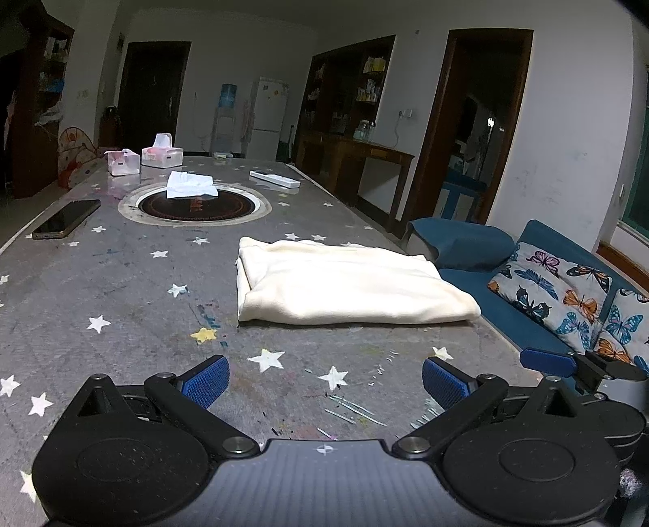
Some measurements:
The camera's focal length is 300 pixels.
How far into the scene is the desk seen at (121, 292), counting from the camera? In mm, please. Roughly is fine. Format: JSON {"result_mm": 263}
depth of the round inset plate seen at (194, 206)
In mm, please. Roughly is fine. Format: JSON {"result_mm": 536}
Compute the depth of the sofa seen at (527, 320) in camera coordinates. In mm, please. Roughly is fine. Format: JSON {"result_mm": 1093}
Report the depth value at the tissue seen at (189, 185). In mm, please. Roughly is fine. Format: JSON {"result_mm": 623}
Please report the distance between the lens and the cloth seen at (349, 282). In mm, please. Roughly is fine. Format: JSON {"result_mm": 329}
Give the 3D distance separating the sofa seen at (527, 320) and the round inset plate seen at (194, 206). In mm, please. Roughly is fine. Format: JSON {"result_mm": 1299}
